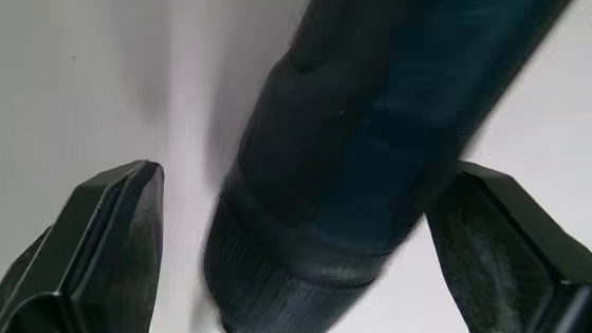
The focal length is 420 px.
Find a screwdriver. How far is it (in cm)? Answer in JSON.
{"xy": [391, 76], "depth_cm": 6.4}
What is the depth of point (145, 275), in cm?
8.3
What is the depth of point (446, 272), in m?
0.087
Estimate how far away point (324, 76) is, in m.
0.069
